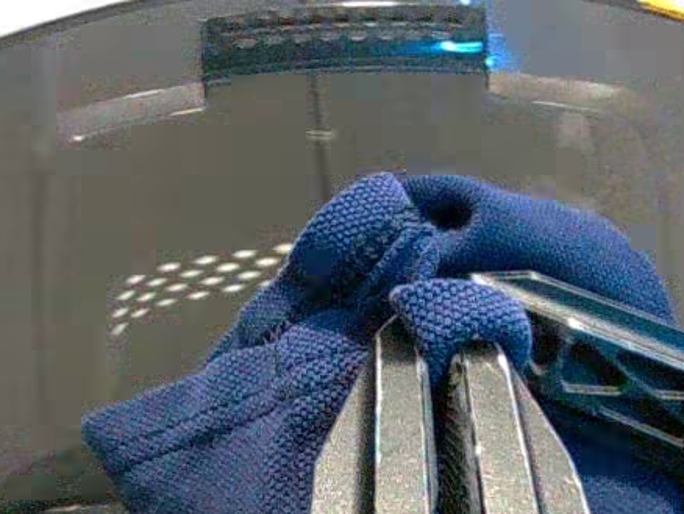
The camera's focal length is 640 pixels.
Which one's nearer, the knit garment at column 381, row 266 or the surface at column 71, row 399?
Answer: The knit garment at column 381, row 266 is closer to the camera.
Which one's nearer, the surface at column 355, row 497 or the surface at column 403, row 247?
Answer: The surface at column 355, row 497 is closer to the camera.
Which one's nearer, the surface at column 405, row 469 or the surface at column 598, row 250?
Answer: The surface at column 405, row 469 is closer to the camera.
